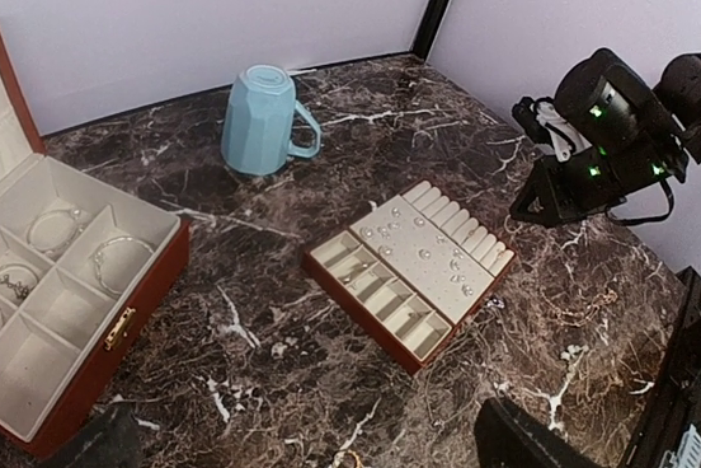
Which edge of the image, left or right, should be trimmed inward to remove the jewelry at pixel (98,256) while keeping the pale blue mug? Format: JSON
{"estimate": "left"}

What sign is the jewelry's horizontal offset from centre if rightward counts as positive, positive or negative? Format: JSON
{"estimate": "negative"}

